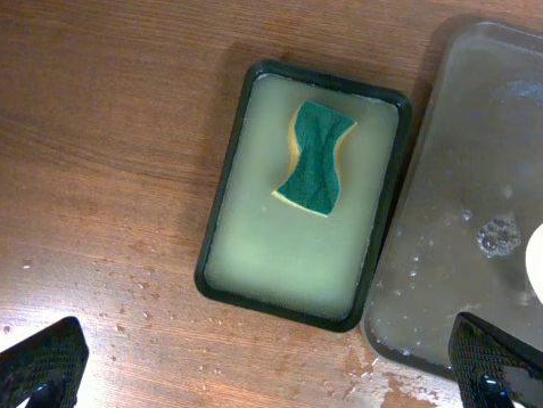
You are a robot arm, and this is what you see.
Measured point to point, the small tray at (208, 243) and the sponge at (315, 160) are six inches apart.
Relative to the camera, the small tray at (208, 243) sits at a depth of seventeen inches.
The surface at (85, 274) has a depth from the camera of seventeen inches.
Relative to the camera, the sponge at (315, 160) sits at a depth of sixteen inches.
